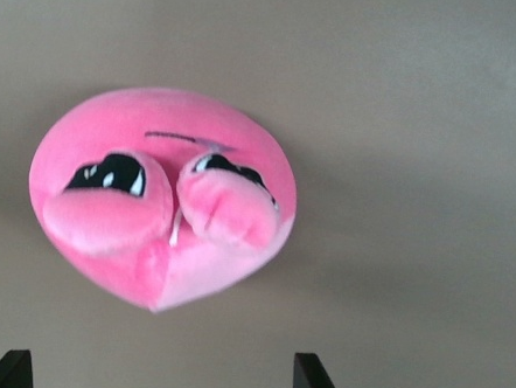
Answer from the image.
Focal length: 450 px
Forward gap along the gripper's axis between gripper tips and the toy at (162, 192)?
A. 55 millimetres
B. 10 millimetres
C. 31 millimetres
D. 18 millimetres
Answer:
A
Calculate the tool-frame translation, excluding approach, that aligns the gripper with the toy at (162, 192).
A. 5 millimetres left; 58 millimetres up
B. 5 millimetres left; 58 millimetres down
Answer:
A
